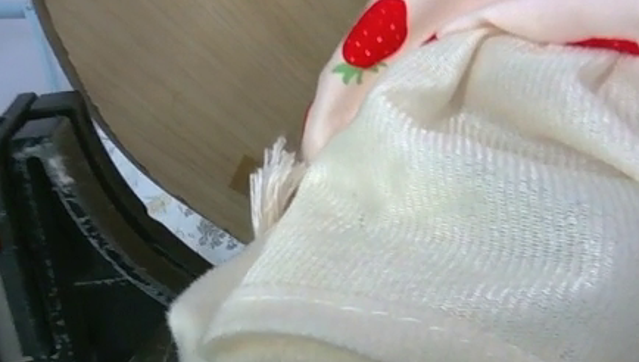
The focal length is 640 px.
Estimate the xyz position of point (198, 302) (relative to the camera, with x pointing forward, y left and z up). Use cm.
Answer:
(10.9, 2.1, -2.1)

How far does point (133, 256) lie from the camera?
0.141 meters

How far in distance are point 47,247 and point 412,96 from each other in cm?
8.1

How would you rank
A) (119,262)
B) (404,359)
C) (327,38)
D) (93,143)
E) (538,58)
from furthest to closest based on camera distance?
1. (327,38)
2. (93,143)
3. (119,262)
4. (538,58)
5. (404,359)

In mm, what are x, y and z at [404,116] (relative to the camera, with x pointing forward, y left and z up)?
(116, -14, 11)

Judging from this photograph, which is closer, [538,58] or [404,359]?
[404,359]

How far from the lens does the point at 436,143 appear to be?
0.362 feet

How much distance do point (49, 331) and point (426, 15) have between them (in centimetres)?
11.0

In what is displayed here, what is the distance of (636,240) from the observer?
0.097 meters

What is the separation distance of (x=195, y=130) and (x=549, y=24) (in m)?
0.109

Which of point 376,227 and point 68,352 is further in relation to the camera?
point 68,352

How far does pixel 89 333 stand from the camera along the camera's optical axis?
149mm

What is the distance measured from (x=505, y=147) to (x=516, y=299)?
1.04 inches

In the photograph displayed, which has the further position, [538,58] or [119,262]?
[119,262]

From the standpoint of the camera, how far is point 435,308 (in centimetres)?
9.5

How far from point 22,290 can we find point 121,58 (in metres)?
0.078

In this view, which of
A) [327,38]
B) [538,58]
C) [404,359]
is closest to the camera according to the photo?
[404,359]

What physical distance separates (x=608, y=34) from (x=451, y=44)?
0.025 m

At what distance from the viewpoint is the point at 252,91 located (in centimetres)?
20.7

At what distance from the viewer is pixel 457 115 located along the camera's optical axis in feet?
0.386

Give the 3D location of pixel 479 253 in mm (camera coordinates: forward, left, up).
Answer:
(100, -23, -11)

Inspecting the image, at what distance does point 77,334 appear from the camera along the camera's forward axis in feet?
0.468

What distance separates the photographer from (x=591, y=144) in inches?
4.18
